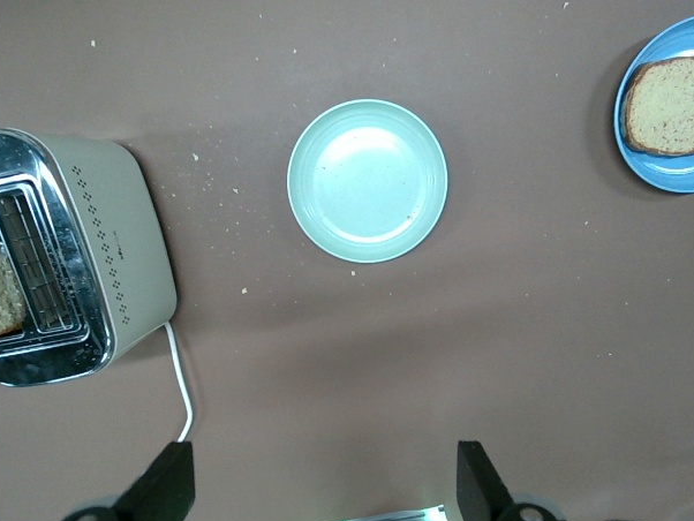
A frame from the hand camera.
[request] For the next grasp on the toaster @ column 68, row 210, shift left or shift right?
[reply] left
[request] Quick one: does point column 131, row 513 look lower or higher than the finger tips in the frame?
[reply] lower
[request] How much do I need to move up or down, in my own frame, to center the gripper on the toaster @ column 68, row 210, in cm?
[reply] up by 10.6
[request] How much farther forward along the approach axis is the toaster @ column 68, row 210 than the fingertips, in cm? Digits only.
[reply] 26.0
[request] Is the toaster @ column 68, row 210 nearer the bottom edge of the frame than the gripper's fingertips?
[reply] no
